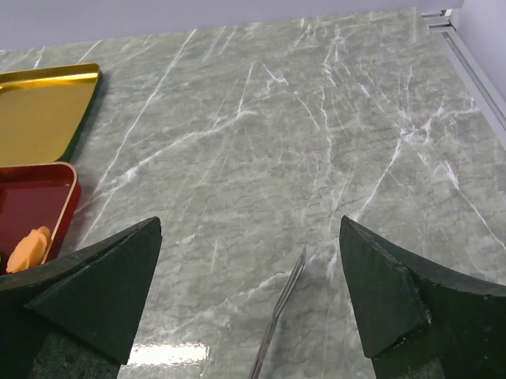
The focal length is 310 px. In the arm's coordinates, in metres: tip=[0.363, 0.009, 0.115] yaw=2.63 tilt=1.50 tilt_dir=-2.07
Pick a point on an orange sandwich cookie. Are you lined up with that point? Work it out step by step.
Orange sandwich cookie: at (28, 253)
Where the gripper would land, going straight down: (268, 294)
Error right in the image ≈ -0.189 m
Error up in the image ≈ 0.027 m
Image right, in the arm's axes = (cos(yaw), sin(yaw)) = (cos(2.63), sin(2.63)) = (-0.872, 0.490)
Image up, in the arm's axes = (-sin(yaw), cos(yaw)) = (-0.490, -0.872)
Move = error right · image right + error up · image up = -0.189 · (-0.872, 0.490) + 0.027 · (-0.490, -0.872) = (0.152, -0.116) m
New position = tip + move = (0.363, 0.009) + (0.152, -0.116) = (0.515, -0.107) m
Distance to move = √(0.152² + (-0.116)²) = 0.191 m
Lined up (within 0.02 m)? 0.191 ≥ 0.02, so no
